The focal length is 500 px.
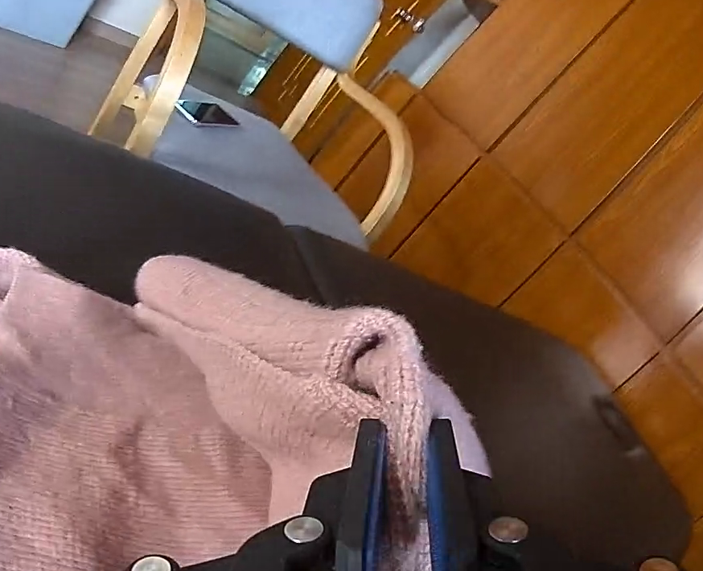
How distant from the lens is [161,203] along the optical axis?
0.405 m

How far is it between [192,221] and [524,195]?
1112 mm

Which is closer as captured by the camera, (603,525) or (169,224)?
(169,224)

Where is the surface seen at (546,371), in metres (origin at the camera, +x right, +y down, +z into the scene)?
(0.327, 0.145, 0.781)

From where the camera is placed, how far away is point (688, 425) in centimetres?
94.9

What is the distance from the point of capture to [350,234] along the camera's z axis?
875mm

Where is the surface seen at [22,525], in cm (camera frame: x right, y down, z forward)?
(-11.9, 8.2, 13.1)

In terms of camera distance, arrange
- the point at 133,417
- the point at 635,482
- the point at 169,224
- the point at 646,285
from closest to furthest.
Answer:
1. the point at 133,417
2. the point at 169,224
3. the point at 635,482
4. the point at 646,285

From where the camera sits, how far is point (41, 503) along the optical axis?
0.142 metres

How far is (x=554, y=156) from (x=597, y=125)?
6.03 inches

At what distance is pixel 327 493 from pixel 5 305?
189 millimetres

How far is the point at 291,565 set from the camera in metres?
0.070

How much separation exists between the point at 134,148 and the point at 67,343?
478 millimetres

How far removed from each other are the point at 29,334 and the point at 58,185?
0.604ft

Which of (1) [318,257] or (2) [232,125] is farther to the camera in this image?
(2) [232,125]

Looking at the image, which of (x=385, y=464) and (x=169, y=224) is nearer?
(x=385, y=464)

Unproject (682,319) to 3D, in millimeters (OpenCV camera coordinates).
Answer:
(790, 78, 995)

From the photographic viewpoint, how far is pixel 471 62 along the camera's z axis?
1.493 metres

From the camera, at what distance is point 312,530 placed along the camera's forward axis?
79 millimetres

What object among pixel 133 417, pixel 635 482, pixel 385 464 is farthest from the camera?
pixel 635 482

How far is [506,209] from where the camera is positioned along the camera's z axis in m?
1.351

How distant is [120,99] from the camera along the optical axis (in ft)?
2.802

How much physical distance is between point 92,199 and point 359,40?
898 millimetres
